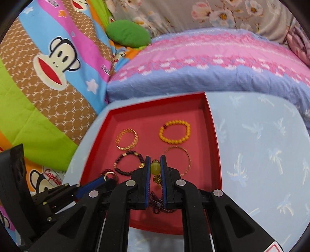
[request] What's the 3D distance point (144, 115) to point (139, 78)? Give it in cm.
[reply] 17.6 cm
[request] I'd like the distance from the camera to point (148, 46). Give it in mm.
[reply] 712 mm
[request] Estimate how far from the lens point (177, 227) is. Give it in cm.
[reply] 13.3 cm
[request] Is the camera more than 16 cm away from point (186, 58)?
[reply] Yes
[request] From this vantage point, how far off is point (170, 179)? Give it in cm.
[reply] 8.4 cm
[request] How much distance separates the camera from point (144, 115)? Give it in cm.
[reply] 29.6 cm
